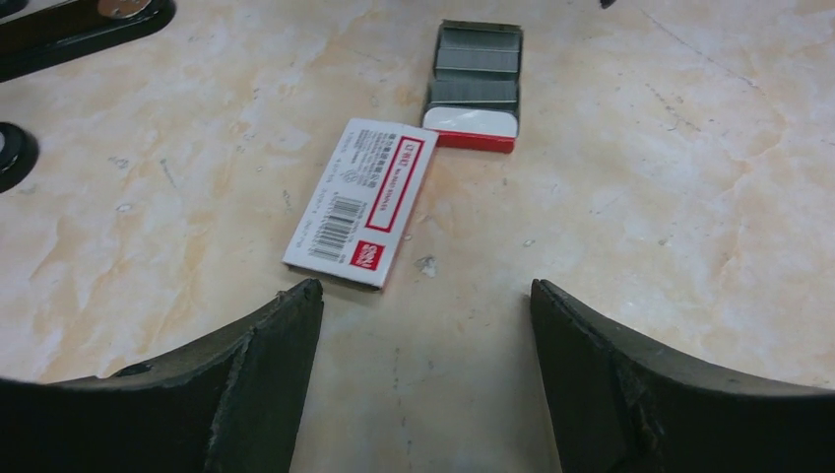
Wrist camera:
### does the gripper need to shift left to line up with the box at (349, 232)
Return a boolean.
True

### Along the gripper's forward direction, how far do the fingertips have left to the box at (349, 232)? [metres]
0.02 m.

